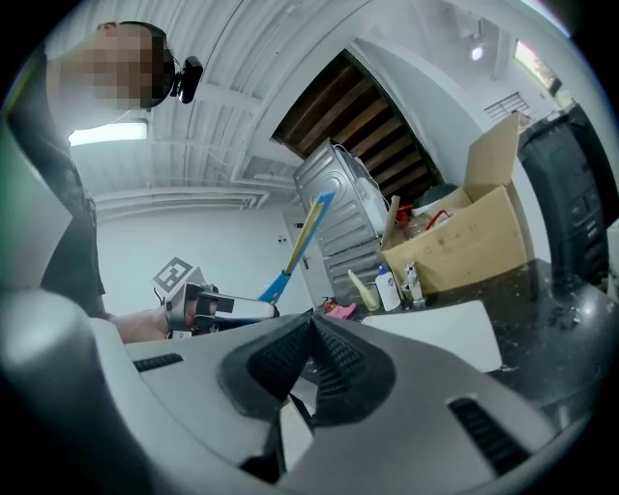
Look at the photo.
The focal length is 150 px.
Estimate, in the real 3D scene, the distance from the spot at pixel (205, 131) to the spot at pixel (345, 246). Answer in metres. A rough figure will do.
Just about 1.9 metres.
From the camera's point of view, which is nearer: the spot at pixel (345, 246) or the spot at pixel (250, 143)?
The spot at pixel (345, 246) is nearer.
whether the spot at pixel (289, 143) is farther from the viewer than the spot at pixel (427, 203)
yes
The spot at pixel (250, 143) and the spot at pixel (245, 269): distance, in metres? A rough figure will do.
Approximately 1.7 metres.
